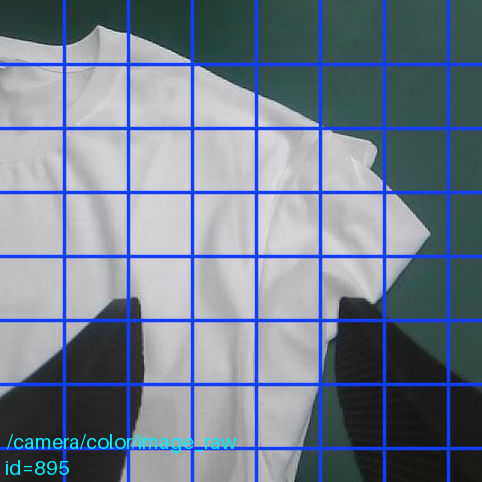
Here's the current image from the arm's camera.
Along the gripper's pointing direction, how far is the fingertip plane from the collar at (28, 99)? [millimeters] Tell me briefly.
Roughly 310 millimetres.

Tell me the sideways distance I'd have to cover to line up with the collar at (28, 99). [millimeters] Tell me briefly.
Probably 156 millimetres left.

